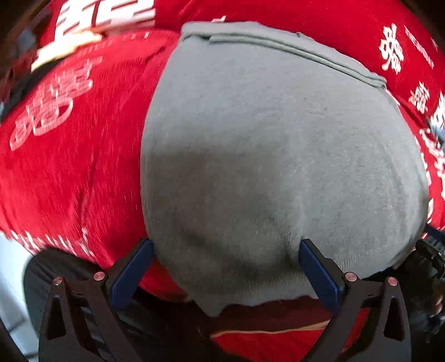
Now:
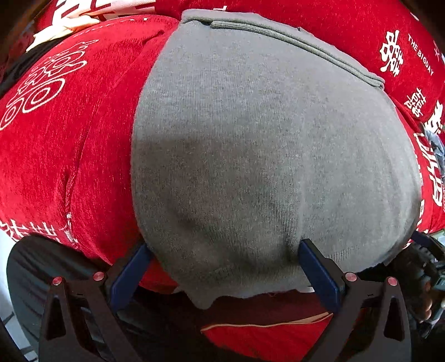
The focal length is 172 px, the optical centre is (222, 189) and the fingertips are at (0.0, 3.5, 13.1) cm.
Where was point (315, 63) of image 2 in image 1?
[314, 69]
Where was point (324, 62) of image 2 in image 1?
[322, 68]
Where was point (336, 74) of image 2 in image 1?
[334, 78]
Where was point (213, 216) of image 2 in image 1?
[216, 232]
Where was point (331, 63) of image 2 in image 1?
[330, 68]
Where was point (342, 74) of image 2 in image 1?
[341, 78]
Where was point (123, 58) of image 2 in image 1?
[128, 78]
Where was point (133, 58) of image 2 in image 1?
[137, 78]
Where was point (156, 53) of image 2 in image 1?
[159, 71]
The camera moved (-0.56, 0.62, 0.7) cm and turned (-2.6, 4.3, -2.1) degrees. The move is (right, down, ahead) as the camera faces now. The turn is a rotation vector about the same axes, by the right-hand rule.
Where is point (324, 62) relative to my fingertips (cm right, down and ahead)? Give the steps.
Same point in image 1: (322, 68)
Lens distortion: large, but it has little effect on this depth
Corrected for the turn = (322, 68) rotated by (2.6, -4.3, 2.1) degrees = (313, 65)
Shift in x = 313 − 324 = -11 px
Pixels from centre = 313 − 222 = 91 px
Depth = (focal length × move right − pixels from centre × move ahead) ÷ shift = (172 × (-0.56) − 91 × 0.7) ÷ (-11) = (-96.32 − 63.7) ÷ (-11) = -160.02 ÷ (-11) = 14.5 cm
Right of the camera ≈ 13.0 cm
Down from the camera ≈ -16.2 cm
Offset = (right, down, depth) − fingertips = (13.0, -16.2, 14.5) − (0.0, 3.5, 13.1) = (13.0, -19.7, 1.4) cm
Would the fingertips close on that exact spot? no
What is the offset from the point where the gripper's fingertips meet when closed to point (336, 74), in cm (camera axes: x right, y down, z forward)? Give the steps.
Same point in image 1: (334, 78)
Lens distortion: too large to triangulate
Depth by eye ≈ 14.6 cm
Right of the camera ≈ 14.5 cm
Down from the camera ≈ -14.7 cm
Offset = (right, down, depth) − fingertips = (14.5, -14.7, 14.6) − (0.0, 3.5, 13.1) = (14.5, -18.2, 1.5) cm
Would the fingertips close on that exact spot? no
